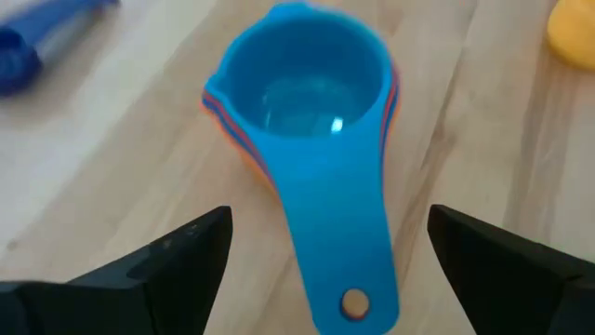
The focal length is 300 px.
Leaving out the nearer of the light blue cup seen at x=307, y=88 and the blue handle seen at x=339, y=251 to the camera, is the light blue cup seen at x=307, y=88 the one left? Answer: Yes.
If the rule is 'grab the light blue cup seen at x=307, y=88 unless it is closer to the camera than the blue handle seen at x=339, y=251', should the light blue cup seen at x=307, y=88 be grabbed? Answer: Yes.
